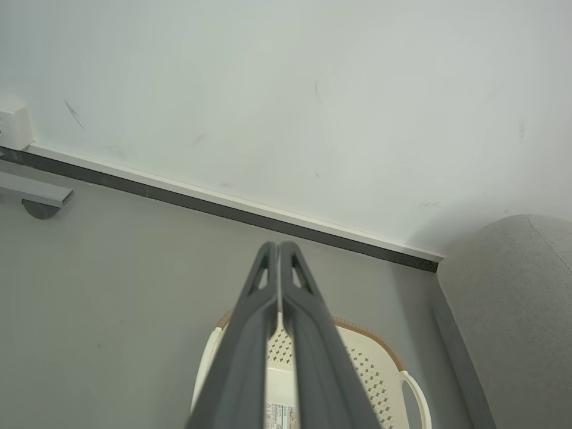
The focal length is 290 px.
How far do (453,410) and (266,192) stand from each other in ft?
2.041

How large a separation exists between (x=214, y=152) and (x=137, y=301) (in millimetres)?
356

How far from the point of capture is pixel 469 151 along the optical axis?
645 millimetres

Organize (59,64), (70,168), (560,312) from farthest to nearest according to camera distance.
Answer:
(70,168), (59,64), (560,312)

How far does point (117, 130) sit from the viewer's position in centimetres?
63.0

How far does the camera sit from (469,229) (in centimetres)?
78.2

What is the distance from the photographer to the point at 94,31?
1.673ft

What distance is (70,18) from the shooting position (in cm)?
49.7

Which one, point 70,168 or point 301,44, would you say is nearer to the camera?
point 301,44

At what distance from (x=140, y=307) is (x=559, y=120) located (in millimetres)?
909

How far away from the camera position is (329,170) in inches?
26.95

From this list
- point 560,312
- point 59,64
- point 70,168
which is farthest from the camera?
point 70,168

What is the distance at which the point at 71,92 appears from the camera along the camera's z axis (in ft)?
1.896

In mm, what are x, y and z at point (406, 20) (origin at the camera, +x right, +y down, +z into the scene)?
(202, -326, 500)

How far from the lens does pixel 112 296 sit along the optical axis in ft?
1.717

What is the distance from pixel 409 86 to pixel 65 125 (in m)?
0.732

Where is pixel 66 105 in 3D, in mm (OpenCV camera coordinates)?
(-471, -234, 595)

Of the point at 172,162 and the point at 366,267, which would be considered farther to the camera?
the point at 366,267

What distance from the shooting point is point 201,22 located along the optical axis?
0.504 metres

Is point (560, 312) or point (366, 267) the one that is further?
point (366, 267)

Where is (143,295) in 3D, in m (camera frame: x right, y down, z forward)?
(-0.280, 0.159, 0.547)

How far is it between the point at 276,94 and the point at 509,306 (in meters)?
0.579

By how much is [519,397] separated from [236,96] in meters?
0.719
